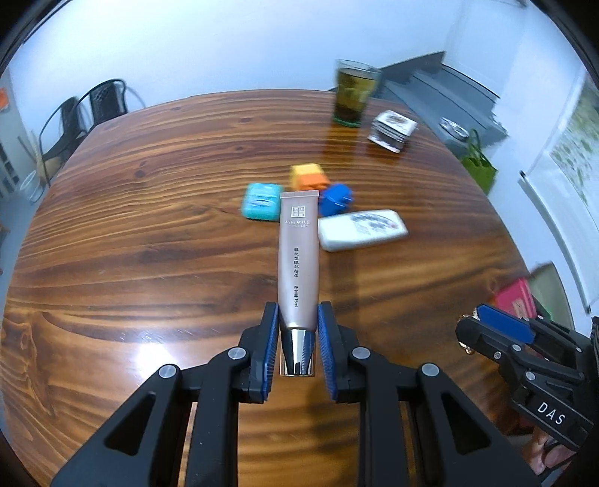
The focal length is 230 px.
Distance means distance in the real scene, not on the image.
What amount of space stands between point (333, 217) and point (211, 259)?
0.140 metres

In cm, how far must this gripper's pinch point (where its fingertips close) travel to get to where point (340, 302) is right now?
9.6

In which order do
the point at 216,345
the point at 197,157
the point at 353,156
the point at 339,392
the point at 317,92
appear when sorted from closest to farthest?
1. the point at 339,392
2. the point at 216,345
3. the point at 197,157
4. the point at 353,156
5. the point at 317,92

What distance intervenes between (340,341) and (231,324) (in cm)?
13.5

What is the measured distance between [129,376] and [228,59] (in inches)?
73.35

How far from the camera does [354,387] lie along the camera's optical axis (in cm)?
6.6

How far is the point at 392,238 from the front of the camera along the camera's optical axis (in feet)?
0.820

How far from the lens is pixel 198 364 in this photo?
170 mm

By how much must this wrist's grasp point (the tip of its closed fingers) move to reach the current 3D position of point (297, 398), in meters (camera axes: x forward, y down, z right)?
(0.033, 0.088, 0.002)

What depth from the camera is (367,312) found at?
0.689 feet

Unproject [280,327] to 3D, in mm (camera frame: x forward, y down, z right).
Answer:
(117, 41, -8)

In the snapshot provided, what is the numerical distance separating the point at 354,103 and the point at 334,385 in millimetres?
461

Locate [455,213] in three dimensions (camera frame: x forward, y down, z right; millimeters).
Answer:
(306, -60, 261)

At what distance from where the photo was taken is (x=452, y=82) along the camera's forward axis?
3.609ft

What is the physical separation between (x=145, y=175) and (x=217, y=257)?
0.211 meters

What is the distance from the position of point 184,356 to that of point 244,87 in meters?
1.855

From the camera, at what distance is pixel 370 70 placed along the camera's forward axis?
31.7 centimetres

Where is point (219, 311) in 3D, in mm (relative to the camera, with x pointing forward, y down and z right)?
(199, 56, -69)

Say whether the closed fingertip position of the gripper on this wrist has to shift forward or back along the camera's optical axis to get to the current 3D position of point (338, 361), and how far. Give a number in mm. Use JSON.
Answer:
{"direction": "back", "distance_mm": 55}

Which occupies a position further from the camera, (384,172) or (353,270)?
(384,172)

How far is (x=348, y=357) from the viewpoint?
0.078 m

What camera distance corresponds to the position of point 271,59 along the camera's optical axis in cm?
123.8

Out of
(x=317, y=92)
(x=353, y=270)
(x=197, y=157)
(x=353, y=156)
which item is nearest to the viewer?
(x=353, y=270)

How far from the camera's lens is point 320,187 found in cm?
25.9

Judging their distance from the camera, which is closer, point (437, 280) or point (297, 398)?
point (297, 398)

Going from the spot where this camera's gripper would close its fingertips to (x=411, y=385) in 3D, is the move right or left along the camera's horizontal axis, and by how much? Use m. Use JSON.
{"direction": "right", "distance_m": 0.041}

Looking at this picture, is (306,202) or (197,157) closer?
(306,202)
